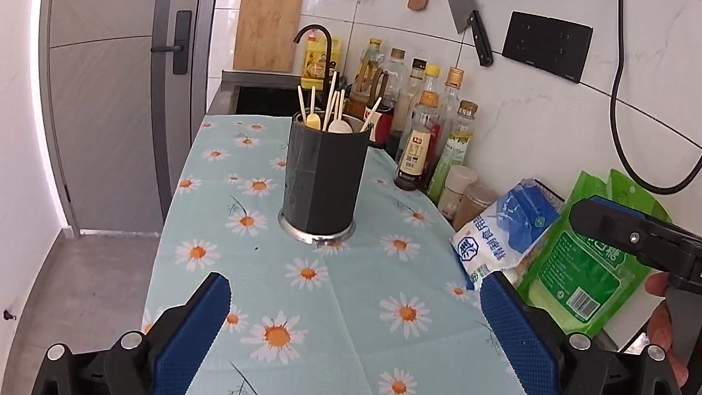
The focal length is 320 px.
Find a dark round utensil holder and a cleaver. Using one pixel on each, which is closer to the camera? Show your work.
Dark round utensil holder: pixel (323, 163), depth ≈ 38.8 cm
Cleaver: pixel (462, 5), depth ≈ 56.6 cm
Comparison: 38.8 < 56.6
Closer: dark round utensil holder
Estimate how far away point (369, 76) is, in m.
0.843
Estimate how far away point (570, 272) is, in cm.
32.5
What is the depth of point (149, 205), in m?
1.387
